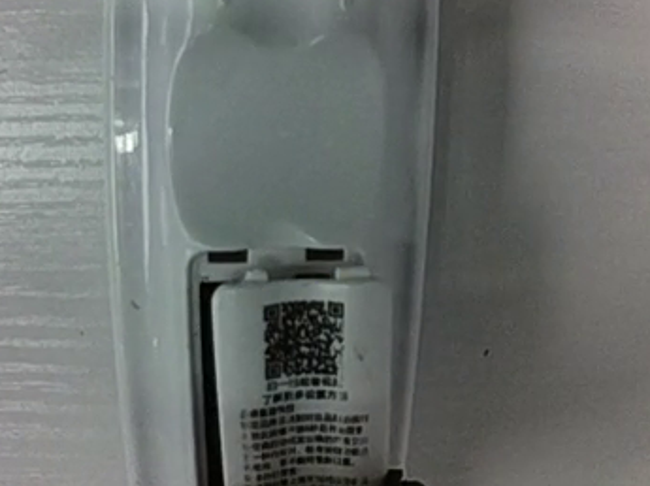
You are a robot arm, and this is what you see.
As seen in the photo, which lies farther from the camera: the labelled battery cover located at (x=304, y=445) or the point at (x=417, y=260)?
point at (x=417, y=260)
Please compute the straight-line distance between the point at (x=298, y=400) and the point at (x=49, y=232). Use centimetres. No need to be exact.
5
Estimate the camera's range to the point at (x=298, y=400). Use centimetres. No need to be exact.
9
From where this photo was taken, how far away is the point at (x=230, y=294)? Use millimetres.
84
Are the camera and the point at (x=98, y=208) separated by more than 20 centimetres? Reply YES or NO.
NO
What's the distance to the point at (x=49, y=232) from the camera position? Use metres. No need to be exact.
0.10
